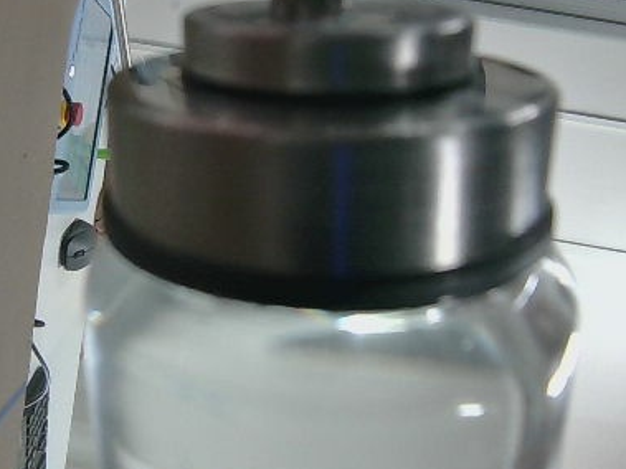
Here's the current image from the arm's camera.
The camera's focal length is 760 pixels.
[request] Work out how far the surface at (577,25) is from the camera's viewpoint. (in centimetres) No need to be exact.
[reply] Approximately 59 centimetres.
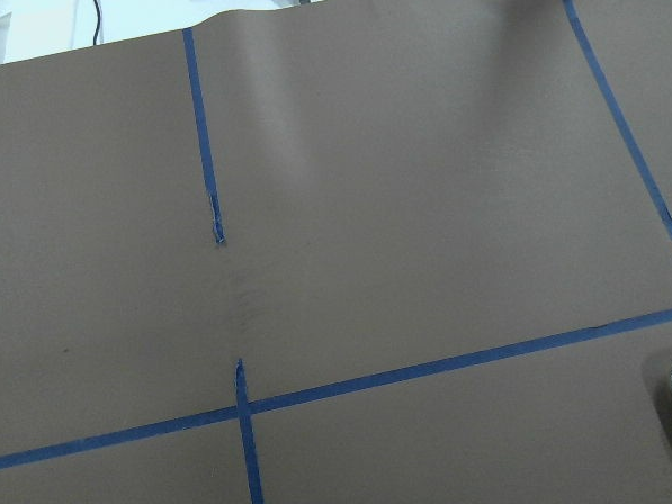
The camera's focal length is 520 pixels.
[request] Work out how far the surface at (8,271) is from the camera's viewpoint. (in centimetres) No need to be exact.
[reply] Approximately 48 centimetres.
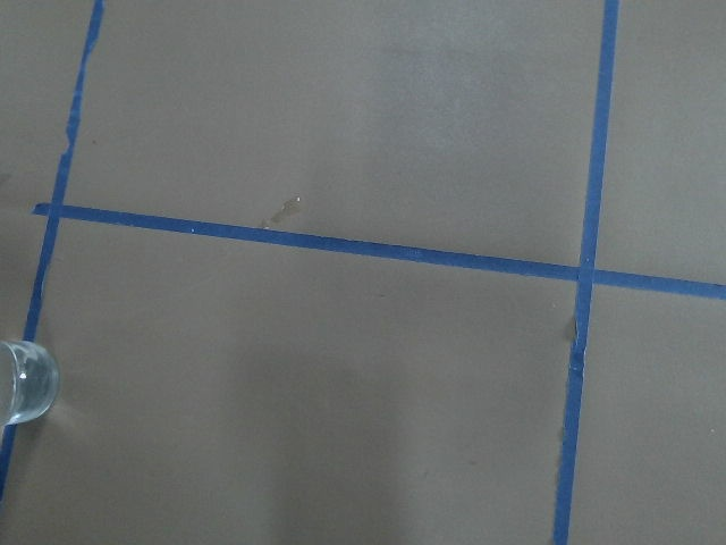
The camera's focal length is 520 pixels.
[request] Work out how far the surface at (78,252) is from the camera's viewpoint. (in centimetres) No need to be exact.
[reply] Approximately 40 centimetres.
